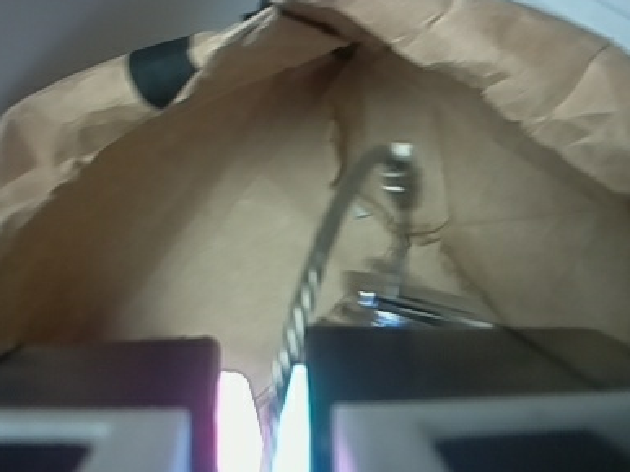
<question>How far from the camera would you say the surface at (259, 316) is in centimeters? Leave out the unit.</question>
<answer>22.7</answer>
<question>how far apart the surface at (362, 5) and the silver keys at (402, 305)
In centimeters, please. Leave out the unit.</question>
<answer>13.3</answer>
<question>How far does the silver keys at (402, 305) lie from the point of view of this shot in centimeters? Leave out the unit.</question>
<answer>22.2</answer>
